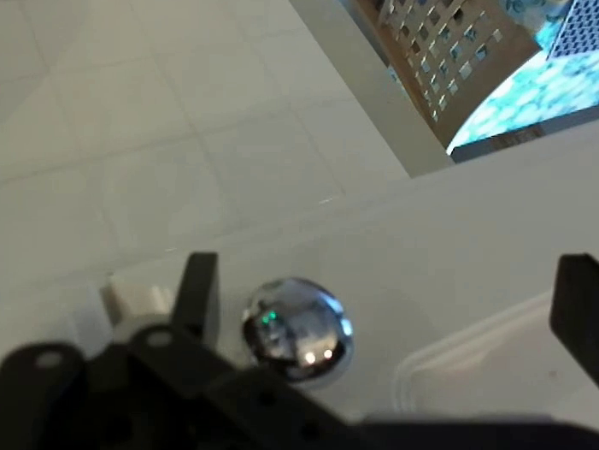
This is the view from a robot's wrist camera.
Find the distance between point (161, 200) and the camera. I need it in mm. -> 540
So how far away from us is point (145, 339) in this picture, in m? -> 0.113
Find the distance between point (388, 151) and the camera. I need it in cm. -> 64.4
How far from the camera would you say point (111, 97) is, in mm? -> 582
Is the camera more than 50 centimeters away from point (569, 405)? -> no
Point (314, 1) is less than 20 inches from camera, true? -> no
